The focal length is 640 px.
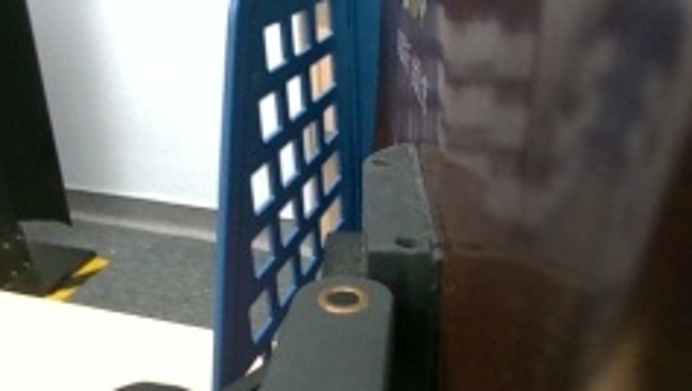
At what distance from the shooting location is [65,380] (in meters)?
0.423

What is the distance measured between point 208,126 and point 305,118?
4.848 feet

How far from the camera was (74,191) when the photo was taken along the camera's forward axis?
1862 millimetres

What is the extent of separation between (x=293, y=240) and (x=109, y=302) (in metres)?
1.471

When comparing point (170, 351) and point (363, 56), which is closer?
point (363, 56)

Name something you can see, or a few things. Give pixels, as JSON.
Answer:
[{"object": "cover", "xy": [632, 100]}]

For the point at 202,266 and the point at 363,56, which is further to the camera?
the point at 202,266

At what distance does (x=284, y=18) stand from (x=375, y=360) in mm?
134

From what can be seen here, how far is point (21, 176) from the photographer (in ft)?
5.092

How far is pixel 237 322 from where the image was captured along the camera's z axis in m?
0.178

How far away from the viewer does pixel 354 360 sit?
6.7 cm

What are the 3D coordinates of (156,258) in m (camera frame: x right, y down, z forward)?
(-0.498, 0.164, 1.710)

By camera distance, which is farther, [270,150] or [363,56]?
[363,56]

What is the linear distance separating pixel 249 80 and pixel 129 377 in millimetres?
316

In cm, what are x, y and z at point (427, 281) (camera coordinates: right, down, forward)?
(1.1, 1.2, 8.8)

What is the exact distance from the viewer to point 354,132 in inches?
9.47

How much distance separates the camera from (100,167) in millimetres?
1798

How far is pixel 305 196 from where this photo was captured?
0.223 metres
